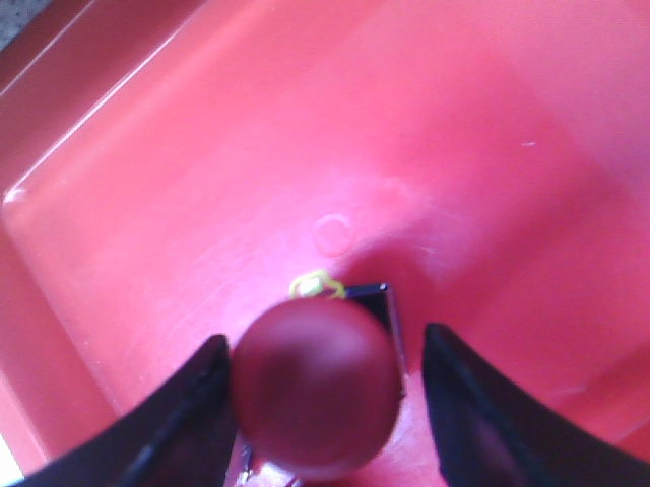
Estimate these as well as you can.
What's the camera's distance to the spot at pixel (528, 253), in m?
Its depth is about 0.166 m.

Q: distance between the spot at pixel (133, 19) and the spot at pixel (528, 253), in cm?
About 16.5 cm.

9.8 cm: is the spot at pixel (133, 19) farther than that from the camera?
Yes.

